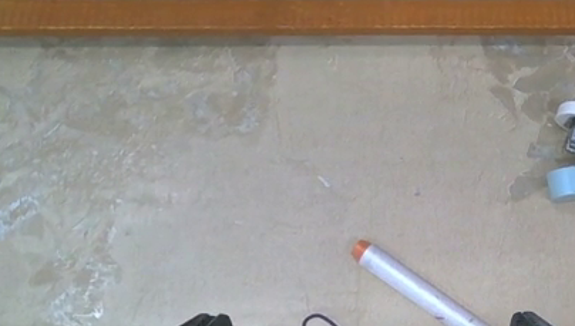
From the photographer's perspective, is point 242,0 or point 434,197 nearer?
point 434,197

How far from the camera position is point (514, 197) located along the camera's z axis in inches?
13.14

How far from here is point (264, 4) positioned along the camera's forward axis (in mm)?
363

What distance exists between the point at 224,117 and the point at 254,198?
0.171 feet

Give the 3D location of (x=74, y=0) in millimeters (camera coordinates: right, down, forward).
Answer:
(-115, -89, 377)

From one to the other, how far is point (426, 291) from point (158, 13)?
8.43 inches

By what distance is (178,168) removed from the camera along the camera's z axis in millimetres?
365

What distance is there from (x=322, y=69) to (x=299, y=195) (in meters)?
0.08

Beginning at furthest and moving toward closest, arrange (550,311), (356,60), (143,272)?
(356,60) > (143,272) > (550,311)

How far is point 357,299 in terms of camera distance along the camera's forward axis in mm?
329

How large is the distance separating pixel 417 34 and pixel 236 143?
12.2 centimetres

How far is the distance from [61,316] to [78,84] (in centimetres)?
13.4

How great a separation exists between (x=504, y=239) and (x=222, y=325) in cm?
22.8

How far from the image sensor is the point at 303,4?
360 mm

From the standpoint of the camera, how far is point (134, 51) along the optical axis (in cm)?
39.1

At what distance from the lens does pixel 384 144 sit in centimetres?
35.4

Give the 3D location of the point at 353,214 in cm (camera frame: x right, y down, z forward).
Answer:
(3.8, 2.9, 34.4)

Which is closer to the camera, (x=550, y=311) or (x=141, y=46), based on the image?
(x=550, y=311)

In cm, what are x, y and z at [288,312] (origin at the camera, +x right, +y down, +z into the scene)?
(0.1, 8.1, 33.2)

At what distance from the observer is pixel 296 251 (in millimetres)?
342

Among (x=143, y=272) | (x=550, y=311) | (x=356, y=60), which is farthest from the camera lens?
(x=356, y=60)

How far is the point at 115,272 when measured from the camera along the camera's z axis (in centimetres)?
35.1
